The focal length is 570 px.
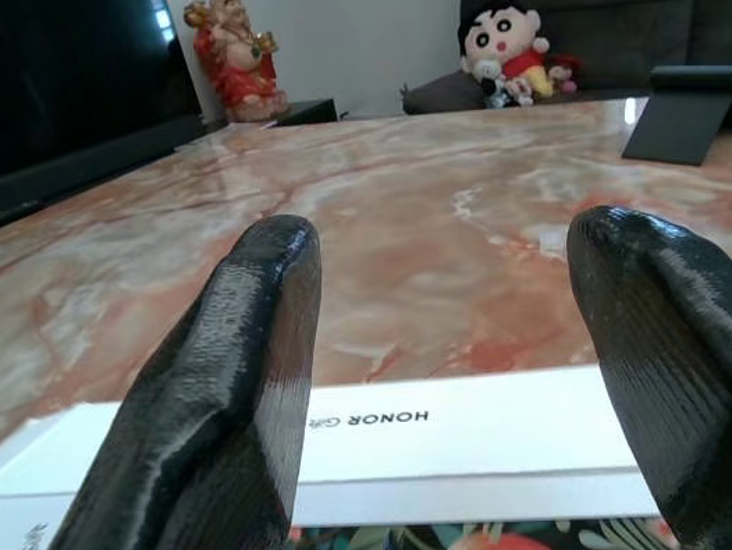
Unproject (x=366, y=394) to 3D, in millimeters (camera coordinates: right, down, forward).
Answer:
(0, 52, 244)

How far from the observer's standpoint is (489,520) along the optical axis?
0.170m

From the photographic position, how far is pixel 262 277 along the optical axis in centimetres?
7.1

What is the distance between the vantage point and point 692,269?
0.067 metres

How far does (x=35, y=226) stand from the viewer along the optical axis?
0.621 metres

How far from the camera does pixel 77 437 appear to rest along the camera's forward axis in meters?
0.256

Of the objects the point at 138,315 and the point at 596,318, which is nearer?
the point at 596,318

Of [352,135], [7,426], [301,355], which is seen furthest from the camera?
[352,135]

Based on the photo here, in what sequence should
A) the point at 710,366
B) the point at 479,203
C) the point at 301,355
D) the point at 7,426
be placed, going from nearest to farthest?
the point at 710,366 → the point at 301,355 → the point at 7,426 → the point at 479,203

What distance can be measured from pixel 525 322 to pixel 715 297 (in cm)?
21.7

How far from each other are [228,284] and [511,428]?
0.161 m

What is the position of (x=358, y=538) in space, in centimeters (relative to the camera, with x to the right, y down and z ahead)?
(-0.3, 8.3, 17.6)

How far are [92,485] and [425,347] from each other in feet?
0.736

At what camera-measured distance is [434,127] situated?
657 millimetres

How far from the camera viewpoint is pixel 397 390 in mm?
242

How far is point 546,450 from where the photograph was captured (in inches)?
7.45

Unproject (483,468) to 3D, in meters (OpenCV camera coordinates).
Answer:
(0.040, 0.066, 0.189)

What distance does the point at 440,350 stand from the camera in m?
0.268

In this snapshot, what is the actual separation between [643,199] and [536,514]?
279 mm

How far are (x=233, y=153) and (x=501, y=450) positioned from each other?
2.046ft

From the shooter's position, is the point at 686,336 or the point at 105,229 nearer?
the point at 686,336

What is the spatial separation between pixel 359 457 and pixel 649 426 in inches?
5.79

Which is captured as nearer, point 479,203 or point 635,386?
point 635,386
